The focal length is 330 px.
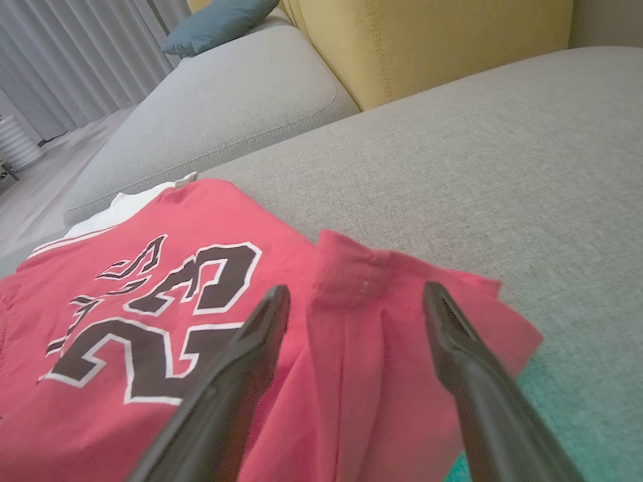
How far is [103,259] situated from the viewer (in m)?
0.265

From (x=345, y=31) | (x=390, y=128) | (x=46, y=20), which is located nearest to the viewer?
(x=390, y=128)

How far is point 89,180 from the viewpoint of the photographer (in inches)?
24.54

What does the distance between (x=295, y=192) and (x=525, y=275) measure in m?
0.170

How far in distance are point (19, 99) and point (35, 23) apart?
28.93 inches

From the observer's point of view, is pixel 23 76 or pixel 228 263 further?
pixel 23 76

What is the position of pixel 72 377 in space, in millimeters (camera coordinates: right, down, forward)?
(-97, 54, 132)

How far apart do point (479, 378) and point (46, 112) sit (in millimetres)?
4509

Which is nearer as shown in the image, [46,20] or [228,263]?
[228,263]

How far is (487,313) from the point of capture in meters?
0.115

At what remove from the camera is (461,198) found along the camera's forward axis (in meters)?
0.194

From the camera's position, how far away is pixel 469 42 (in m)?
0.445

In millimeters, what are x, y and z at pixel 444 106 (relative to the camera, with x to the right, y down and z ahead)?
(114, -125, 306)

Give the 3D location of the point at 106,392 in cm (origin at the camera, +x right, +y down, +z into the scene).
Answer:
(-8.2, 5.8, 12.8)

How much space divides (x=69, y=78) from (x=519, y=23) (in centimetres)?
405.7

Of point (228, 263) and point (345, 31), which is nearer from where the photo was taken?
point (228, 263)

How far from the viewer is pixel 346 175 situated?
0.255 m

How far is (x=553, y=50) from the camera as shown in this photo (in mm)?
467

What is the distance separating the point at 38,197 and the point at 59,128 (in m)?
1.948

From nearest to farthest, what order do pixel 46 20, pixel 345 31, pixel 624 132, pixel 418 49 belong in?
pixel 624 132
pixel 418 49
pixel 345 31
pixel 46 20

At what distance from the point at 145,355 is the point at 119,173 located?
1.816 ft

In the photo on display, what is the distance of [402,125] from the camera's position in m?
0.298

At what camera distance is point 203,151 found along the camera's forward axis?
571 mm
